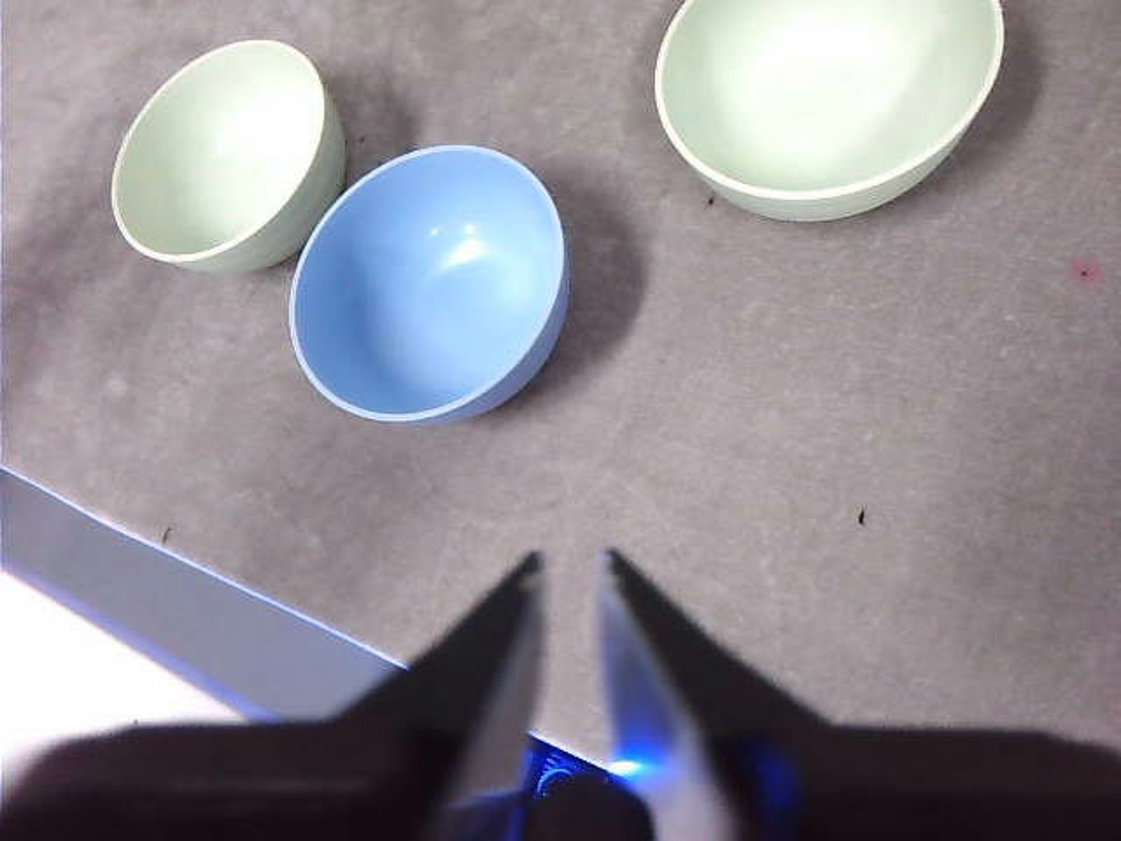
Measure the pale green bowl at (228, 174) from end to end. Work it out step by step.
Real size ≈ 13.1 cm
Edge pixels: (118, 155), (344, 155)
Apparent size = 344 - 118 = 226 px
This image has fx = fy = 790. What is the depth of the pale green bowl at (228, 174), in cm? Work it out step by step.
Distance = focal length × real size / apparent size = 790 × 13.1 / 226 = 45.8 cm
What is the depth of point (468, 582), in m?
0.36
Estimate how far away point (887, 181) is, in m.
0.30
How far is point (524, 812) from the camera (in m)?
0.28
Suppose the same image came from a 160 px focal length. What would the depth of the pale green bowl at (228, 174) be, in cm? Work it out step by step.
Distance = focal length × real size / apparent size = 160 × 13.1 / 226 = 9.3 cm
